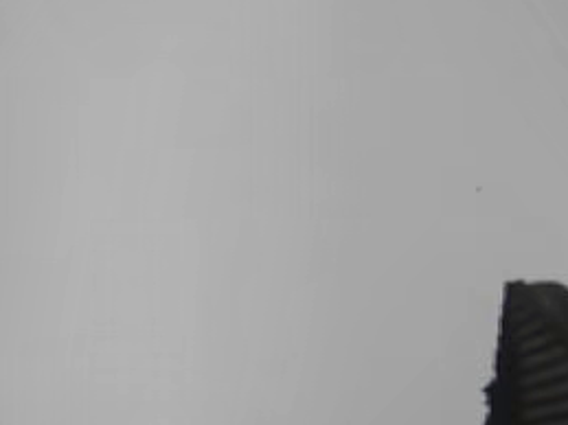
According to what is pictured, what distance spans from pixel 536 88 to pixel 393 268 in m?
0.106

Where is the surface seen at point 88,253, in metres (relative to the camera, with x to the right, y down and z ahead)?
(-0.071, 0.015, 0.388)

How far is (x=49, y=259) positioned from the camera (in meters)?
0.386

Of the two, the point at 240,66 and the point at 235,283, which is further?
the point at 240,66

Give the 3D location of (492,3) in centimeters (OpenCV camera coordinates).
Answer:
(9.0, -9.1, 46.5)

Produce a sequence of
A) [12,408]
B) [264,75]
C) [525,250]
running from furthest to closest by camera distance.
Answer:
1. [264,75]
2. [525,250]
3. [12,408]

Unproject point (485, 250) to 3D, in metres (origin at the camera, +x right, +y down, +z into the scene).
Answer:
(0.073, 0.014, 0.398)

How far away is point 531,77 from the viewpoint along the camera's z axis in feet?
1.455

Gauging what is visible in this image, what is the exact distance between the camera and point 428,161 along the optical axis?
1.373 ft

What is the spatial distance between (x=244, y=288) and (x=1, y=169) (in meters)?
0.105

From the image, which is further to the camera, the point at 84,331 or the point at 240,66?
the point at 240,66

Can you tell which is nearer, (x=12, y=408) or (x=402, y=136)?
(x=12, y=408)

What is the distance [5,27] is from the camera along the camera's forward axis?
0.444m

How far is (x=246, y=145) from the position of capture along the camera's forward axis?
41.8cm

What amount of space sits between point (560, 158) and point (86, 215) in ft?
0.601

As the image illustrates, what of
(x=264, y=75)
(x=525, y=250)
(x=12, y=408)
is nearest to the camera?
(x=12, y=408)

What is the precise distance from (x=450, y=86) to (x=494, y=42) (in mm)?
32

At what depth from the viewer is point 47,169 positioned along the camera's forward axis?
0.406 metres

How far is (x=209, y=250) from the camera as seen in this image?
0.392 meters

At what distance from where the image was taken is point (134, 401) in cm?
36.0

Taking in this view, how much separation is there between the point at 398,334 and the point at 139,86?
0.145m

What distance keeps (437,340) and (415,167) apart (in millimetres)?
72

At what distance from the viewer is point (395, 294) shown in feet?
1.268
